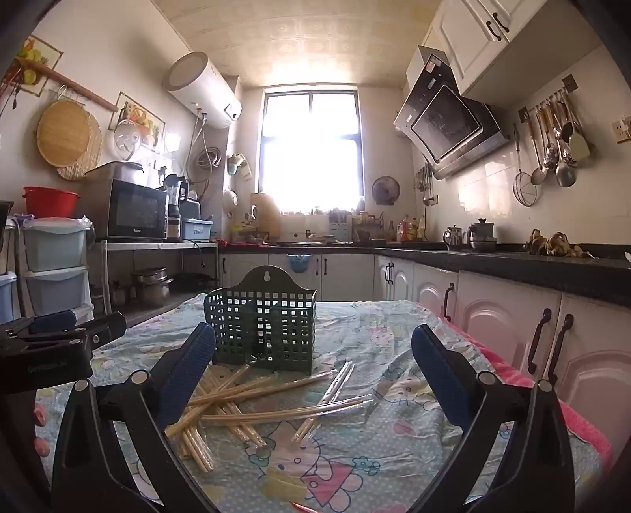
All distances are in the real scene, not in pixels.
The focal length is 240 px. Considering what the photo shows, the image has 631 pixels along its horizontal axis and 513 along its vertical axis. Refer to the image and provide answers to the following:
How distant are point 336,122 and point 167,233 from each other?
7.169 feet

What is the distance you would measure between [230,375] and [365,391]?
0.202 meters

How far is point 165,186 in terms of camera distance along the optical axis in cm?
118.8

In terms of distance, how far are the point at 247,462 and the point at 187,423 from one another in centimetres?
7.8

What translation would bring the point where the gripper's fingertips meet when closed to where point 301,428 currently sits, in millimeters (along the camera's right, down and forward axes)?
(-15, 146, 86)

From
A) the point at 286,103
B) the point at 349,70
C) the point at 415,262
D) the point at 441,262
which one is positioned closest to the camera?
the point at 441,262

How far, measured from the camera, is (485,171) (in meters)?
1.083

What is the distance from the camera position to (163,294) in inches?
45.21

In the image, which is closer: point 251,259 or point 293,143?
point 251,259

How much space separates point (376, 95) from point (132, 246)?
9.335ft

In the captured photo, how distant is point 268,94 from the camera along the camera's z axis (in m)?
2.457

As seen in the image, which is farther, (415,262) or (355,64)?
(355,64)

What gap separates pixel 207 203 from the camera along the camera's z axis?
6.870 ft

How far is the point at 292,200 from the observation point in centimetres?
247.6

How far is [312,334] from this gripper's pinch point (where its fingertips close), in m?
0.226

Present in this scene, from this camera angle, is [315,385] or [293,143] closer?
[315,385]

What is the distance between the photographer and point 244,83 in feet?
7.318

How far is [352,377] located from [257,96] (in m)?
3.058

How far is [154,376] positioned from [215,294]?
0.346 m

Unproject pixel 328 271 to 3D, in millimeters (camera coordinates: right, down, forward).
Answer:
(112, 89, 1855)

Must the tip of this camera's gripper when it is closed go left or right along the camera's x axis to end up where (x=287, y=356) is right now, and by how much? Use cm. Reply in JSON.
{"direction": "left", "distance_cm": 4.1}

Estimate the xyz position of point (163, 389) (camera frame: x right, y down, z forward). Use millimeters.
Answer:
(-50, 44, 61)

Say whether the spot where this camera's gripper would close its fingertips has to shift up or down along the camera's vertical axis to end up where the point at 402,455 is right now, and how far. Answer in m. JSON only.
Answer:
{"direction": "down", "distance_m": 0.149}

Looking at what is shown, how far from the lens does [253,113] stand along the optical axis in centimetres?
239.9

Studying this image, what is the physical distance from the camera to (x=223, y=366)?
13.81 inches

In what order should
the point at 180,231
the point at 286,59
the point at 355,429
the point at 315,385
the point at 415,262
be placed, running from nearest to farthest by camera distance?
1. the point at 355,429
2. the point at 315,385
3. the point at 415,262
4. the point at 180,231
5. the point at 286,59

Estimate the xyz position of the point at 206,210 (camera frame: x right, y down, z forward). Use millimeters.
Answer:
(-1013, -458, 2095)
